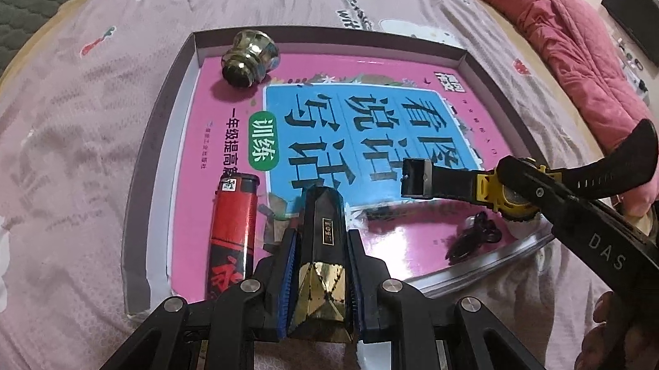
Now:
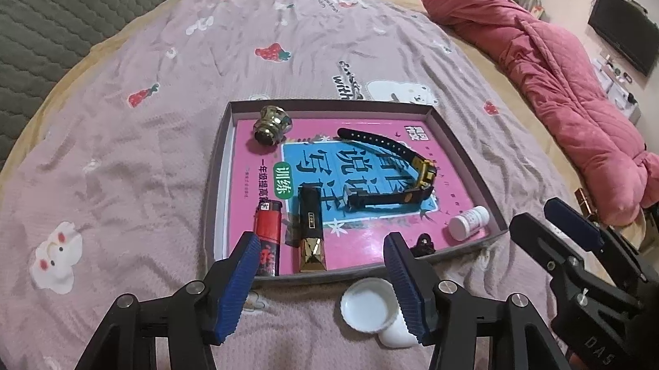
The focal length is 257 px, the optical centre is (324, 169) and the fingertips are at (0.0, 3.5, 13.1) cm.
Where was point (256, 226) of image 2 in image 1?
[214, 219]
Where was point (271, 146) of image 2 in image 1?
[247, 89]
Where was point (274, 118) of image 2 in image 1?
[252, 45]
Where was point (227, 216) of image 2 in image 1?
[174, 201]
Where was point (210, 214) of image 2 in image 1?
[139, 198]
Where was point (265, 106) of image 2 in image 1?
[240, 31]
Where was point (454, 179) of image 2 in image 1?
[501, 145]
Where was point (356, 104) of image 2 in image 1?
[371, 37]
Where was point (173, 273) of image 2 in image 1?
[95, 296]
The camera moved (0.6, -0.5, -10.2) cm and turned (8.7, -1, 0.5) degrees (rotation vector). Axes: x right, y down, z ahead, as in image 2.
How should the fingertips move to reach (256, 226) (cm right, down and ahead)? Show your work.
In image 1: (214, 219)
Lens distortion: small
With the camera's turn undone = (214, 219) rotated by (-8.7, 1, -0.5) degrees = (215, 262)
Parallax in x = 215 - 256 = -41 px
Pixels from centre = 215 - 324 = -109 px
Depth = (focal length * move right - pixels from centre * move ahead) / parallax = (257 * 0.6 - (-109) * (-10.2)) / (-41) = (154.2 - 1111.8) / (-41) = -957.6 / (-41) = 23.4 cm
Right of the camera: about -6.4 cm
Down from the camera: about 5.3 cm
From the fingertips = (right, down, depth) - fingertips = (-6.4, 5.3, 23.4) - (0.0, 3.5, 13.1) = (-6.4, 1.8, 10.3) cm
Between the fingers? no
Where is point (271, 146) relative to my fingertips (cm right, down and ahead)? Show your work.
In image 1: (247, 89)
Lens distortion: too large to triangulate
Depth: about 30.5 cm
Right of the camera = (x - centre x) * depth / focal length = (271 - 324) * 30.5 / 257 = -6.3 cm
Down from the camera = (y - centre y) * depth / focal length = (146 - 169) * 30.5 / 257 = -2.7 cm
From the fingertips = (right, down, depth) - fingertips = (-6.3, -2.7, 30.5) - (0.0, 3.5, 13.1) = (-6.3, -6.2, 17.4) cm
Between the fingers? no
